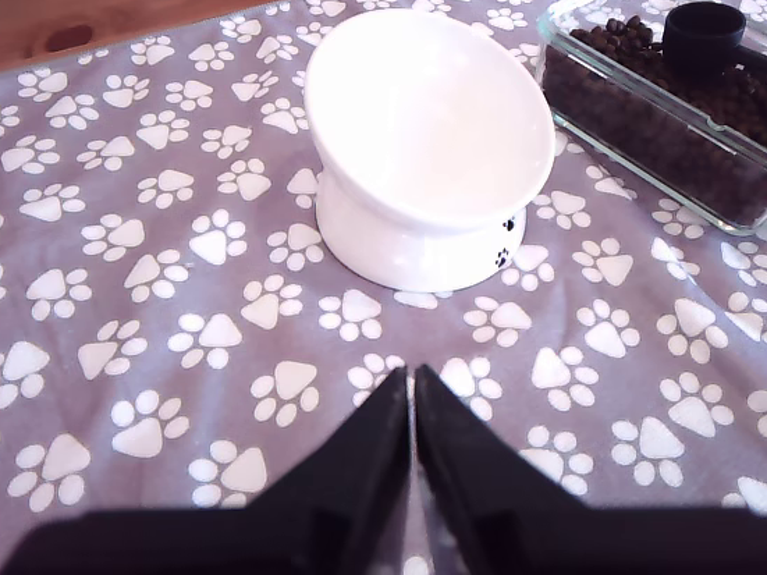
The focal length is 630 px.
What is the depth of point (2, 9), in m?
0.47
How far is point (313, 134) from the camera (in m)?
0.29
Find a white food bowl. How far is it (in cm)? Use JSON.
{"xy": [430, 123], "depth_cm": 34.7}
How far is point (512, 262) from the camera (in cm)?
34.1
